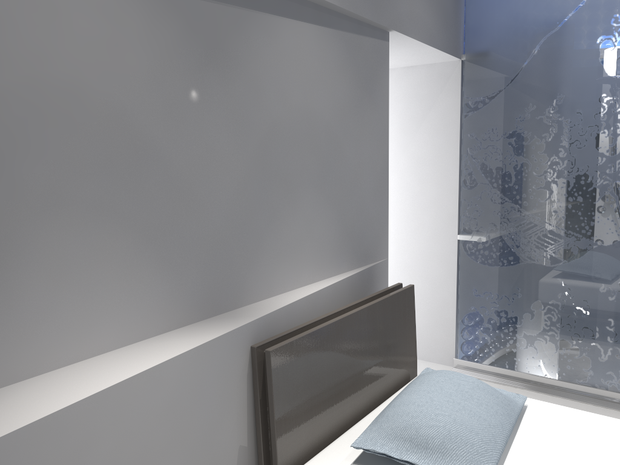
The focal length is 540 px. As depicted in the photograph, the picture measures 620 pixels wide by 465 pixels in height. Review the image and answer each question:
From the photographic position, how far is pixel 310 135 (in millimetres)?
2111

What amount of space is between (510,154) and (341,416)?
2.00 metres

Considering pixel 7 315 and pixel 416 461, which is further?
pixel 416 461

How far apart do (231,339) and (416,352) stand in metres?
1.18

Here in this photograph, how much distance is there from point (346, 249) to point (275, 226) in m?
0.52

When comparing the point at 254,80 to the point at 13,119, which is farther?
the point at 254,80

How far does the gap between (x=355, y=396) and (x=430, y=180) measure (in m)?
1.89

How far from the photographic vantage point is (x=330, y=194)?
2.25 metres

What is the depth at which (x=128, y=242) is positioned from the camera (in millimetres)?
1462

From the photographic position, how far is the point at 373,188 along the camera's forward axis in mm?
2548

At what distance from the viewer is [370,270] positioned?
2.52m

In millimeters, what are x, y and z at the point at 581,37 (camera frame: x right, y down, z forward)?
(1478, -1059, 2922)

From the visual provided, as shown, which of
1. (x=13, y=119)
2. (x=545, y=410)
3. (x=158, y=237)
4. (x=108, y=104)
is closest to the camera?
(x=13, y=119)

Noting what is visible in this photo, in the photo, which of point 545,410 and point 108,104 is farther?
point 545,410

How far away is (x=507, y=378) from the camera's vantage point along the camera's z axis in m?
3.38

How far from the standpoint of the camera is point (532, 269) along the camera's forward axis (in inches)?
127

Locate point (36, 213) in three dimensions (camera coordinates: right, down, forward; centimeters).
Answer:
(-64, -4, 125)

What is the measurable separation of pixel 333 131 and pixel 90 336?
1.28 meters

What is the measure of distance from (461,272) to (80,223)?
8.71ft

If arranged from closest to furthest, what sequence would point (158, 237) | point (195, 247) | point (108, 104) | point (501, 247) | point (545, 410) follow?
point (108, 104) → point (158, 237) → point (195, 247) → point (545, 410) → point (501, 247)

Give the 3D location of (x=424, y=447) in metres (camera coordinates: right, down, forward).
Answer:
(0.35, 0.66, 1.66)

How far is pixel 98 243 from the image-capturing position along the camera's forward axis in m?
1.39

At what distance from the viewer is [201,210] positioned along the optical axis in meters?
1.67
